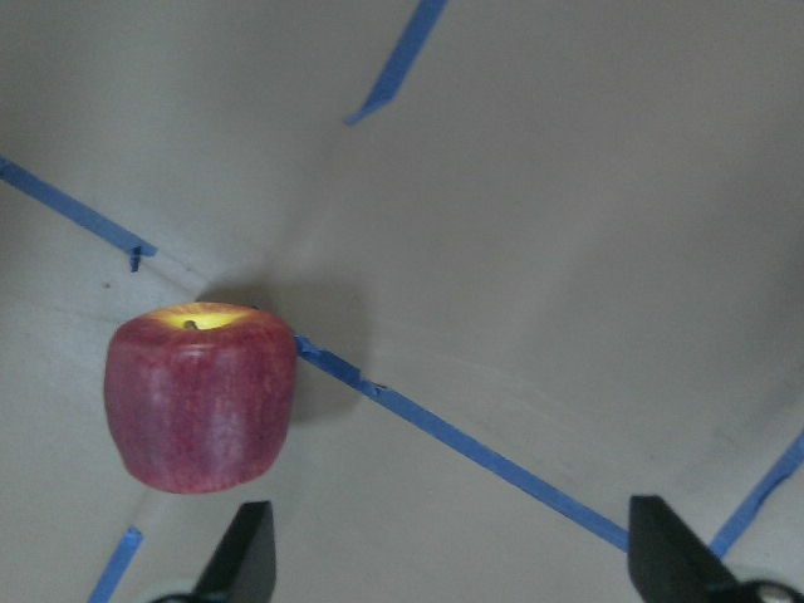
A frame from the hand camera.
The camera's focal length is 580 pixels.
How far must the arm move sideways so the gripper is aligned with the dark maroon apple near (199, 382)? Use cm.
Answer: left 8.8
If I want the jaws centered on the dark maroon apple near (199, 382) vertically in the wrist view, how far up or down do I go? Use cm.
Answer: up 2.1
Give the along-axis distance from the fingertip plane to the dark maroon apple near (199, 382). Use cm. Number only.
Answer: 5.8
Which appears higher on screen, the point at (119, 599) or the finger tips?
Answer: the finger tips
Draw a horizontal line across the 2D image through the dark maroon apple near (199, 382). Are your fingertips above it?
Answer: no
